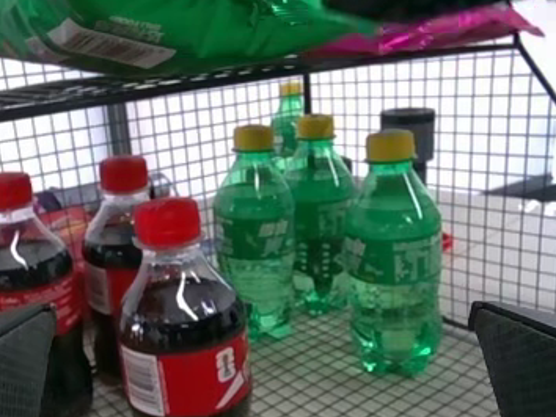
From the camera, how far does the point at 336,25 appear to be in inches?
10.38

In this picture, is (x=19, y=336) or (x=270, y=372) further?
(x=270, y=372)

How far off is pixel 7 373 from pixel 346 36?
0.24m

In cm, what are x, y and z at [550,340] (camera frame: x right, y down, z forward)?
(3.6, 1.8, 8.5)

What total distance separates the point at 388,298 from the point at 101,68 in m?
0.23

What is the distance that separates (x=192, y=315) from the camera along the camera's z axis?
0.853 ft

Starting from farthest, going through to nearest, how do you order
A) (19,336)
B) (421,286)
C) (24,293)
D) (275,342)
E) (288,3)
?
(275,342) > (421,286) > (24,293) > (288,3) > (19,336)

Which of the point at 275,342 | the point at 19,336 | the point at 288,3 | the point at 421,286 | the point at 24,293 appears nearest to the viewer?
the point at 19,336

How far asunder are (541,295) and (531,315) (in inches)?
18.10

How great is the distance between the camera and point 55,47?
224mm

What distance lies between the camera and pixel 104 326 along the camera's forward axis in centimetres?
36.1

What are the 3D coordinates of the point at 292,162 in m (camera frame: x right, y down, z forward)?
(0.010, -0.035, 0.486)

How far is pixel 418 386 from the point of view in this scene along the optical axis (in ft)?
1.29

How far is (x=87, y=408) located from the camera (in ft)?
1.17

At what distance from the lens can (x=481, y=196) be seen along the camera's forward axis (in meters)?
0.81

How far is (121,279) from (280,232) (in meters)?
0.12

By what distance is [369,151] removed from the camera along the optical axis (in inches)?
15.25

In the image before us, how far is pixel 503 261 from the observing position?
589 mm

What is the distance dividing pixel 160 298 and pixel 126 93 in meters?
0.09

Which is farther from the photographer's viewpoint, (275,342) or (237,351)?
(275,342)

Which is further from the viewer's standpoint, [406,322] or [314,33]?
[406,322]

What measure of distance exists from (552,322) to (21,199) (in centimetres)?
29.3

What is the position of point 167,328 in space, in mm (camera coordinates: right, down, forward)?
(-47, 51, 256)
